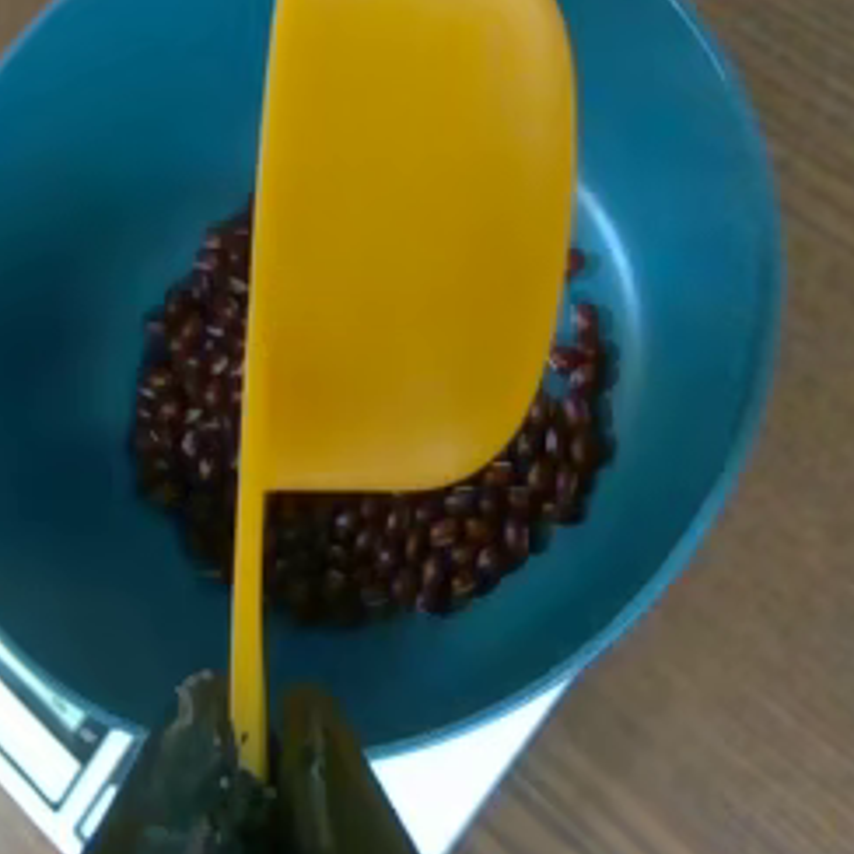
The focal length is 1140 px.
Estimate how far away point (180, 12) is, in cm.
25.2
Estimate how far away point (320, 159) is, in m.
0.104
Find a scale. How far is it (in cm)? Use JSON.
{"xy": [47, 750], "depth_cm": 29.2}
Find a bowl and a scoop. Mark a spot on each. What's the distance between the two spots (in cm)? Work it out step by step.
Bowl: pixel (92, 173), depth: about 26.8 cm
Scoop: pixel (411, 194), depth: about 10.5 cm
Difference in the image plane: about 5.9 cm
Depth difference = 26.8 - 10.5 = 16.3 cm
Straight-line distance = sqrt(difference in the image plane^2 + depth difference^2) = sqrt(5.9^2 + 16.3^2) = 17.3 cm
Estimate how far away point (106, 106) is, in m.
0.262
